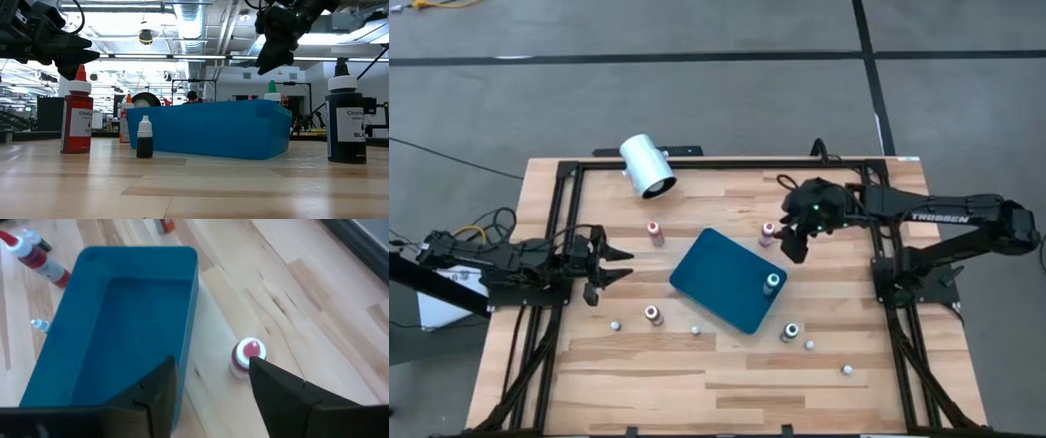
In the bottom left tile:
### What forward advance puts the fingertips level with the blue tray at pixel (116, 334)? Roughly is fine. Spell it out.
twenty centimetres

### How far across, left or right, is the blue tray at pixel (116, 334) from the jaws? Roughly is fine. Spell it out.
left fourteen centimetres

